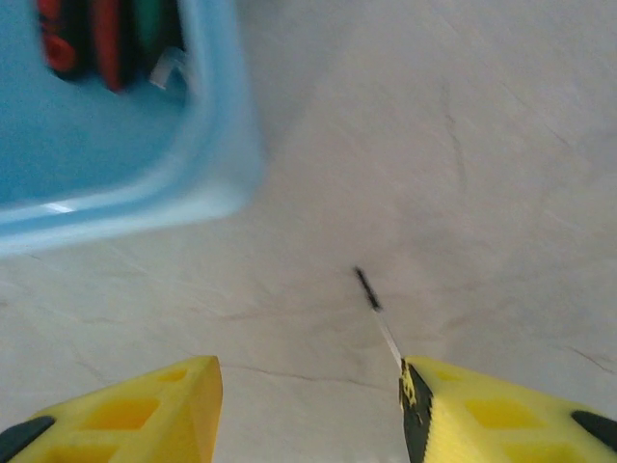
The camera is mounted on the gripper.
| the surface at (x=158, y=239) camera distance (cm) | 14 |
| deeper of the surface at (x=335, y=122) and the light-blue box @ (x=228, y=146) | surface at (x=335, y=122) |
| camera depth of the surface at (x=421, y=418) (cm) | 8 |
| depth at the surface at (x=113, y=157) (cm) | 15 |
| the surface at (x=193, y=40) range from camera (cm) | 7 |
